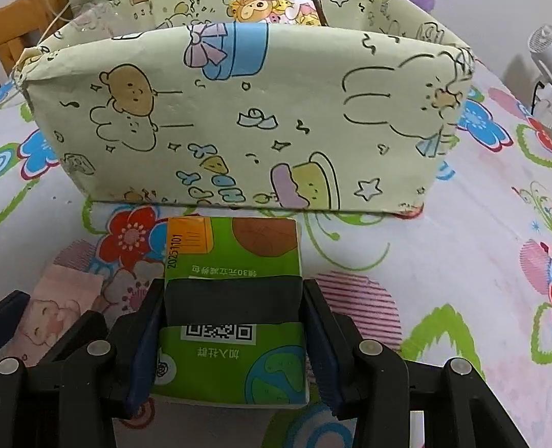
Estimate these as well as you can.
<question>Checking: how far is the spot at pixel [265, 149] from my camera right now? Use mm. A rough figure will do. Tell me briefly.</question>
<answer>About 130 millimeters.</answer>
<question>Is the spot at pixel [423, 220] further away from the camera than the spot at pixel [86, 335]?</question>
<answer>Yes.</answer>
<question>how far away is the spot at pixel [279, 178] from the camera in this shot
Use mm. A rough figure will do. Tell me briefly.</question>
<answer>Around 144 millimeters.</answer>
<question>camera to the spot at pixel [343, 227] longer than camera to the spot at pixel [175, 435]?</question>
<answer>Yes.</answer>
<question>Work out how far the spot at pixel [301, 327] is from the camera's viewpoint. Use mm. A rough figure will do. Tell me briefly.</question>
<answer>Roughly 100 millimeters from the viewpoint.</answer>
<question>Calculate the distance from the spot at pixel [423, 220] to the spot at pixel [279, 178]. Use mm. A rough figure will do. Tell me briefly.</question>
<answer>Best guess: 90 millimeters.</answer>
